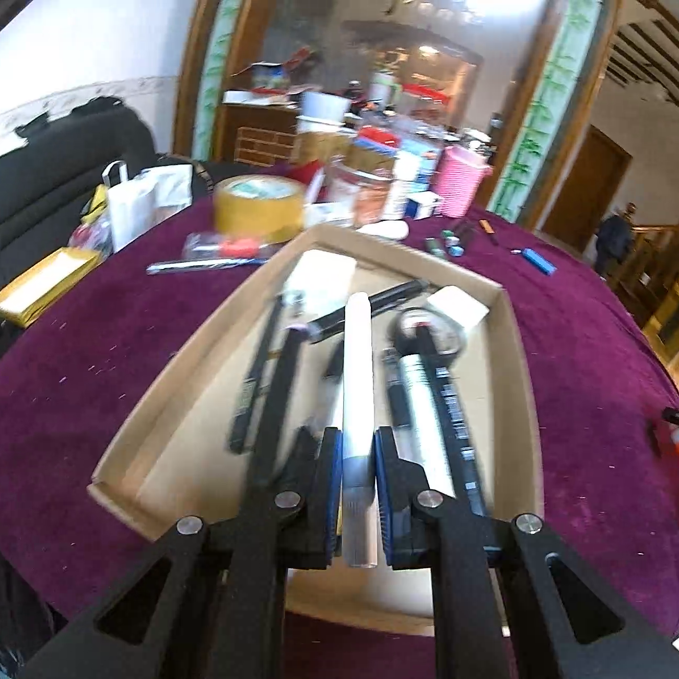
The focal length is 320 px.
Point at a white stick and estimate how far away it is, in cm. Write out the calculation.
Location: (358, 376)
Edge pixels: (342, 430), (374, 430)
Apparent size = 374 - 342 = 32 px
Actual size: about 1.2 cm
Distance from the camera = focal length * actual size / apparent size = 320 * 1.2 / 32 = 12.0 cm
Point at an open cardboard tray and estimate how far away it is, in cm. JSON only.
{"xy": [522, 376], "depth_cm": 21.0}
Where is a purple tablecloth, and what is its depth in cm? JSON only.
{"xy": [595, 340], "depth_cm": 39.8}
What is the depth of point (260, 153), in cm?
115.2
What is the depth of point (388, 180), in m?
0.357
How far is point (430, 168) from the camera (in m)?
0.493
